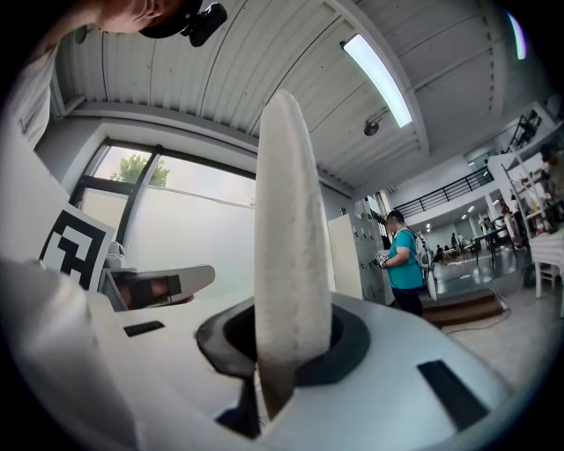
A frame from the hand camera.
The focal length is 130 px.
The camera sees the spot at (367, 191) at a depth of 2.78 m.
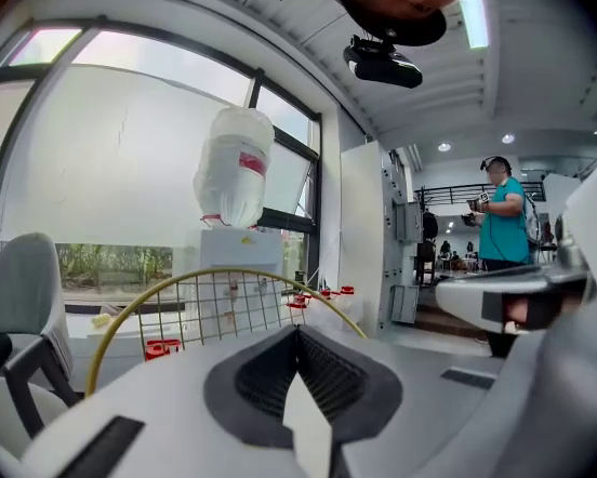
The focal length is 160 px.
The camera sees the spot at (434, 197) at a depth of 6.38 m.
